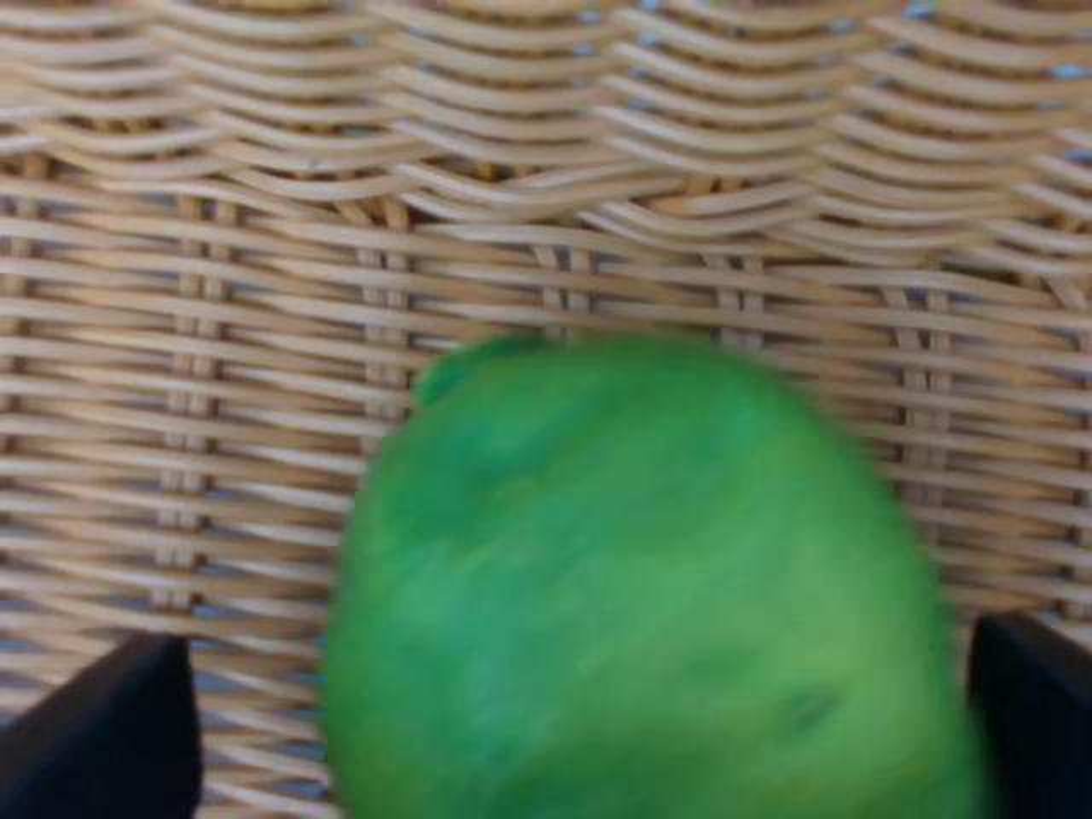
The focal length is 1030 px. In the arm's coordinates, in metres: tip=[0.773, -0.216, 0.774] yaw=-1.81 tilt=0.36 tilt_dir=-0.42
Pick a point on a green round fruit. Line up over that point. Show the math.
Green round fruit: pixel (647, 580)
Spot straight below the gripper: (583, 680)
Error right in the picture ≈ 0.003 m
Error up in the picture ≈ 0.016 m
Picture right, in the arm's axes = (cos(yaw), sin(yaw)) = (cos(-1.81), sin(-1.81)) = (-0.237, -0.972)
Picture up, in the arm's axes = (-sin(yaw), cos(yaw)) = (0.972, -0.237)
Move = error right * picture right + error up * picture up = 0.003 * (-0.237, -0.972) + 0.016 * (0.972, -0.237) = (0.015, -0.007) m
Goal = tip + move = (0.773, -0.216) + (0.015, -0.007) = (0.788, -0.223) m
Length of the move = sqrt(0.015^2 + (-0.007)^2) = 0.017 m
Already lined up (within 0.02 m)? 0.017 < 0.02, so yes
